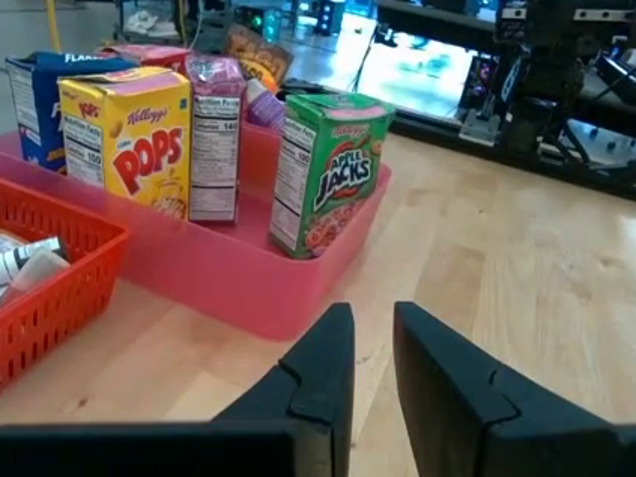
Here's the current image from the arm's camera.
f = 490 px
Q1. What depth would a depth sensor at the camera report for the spot at x=167, y=339? Answer in meters. Tell me briefly.
A1. About 0.292 metres.

Q2. What depth would a depth sensor at the camera report for the spot at x=526, y=223? Answer in meters. Tell me briefly.
A2. About 0.518 metres.

Q3. What depth would a depth sensor at the camera report for the spot at x=507, y=86? Answer in meters. Tell me briefly.
A3. About 0.676 metres.

Q4. What depth would a depth sensor at the camera report for the spot at x=357, y=131? Answer in meters. Tell me briefly.
A4. About 0.348 metres.

Q5. What depth would a depth sensor at the camera report for the spot at x=471, y=21? Answer in meters. Tell me briefly.
A5. About 1.035 metres.

Q6. What depth would a depth sensor at the camera report for the spot at x=212, y=145? Answer in meters. Tell me briefly.
A6. About 0.363 metres.

Q7. Distance of the spot at x=301, y=370 from camera < 0.04 metres?
A7. Nope

Q8. If you measured straight from the spot at x=167, y=339 to the spot at x=471, y=21 with a ruler, what would you get? Answer in meters. Tell me briefly.
A8. Around 1.003 metres.

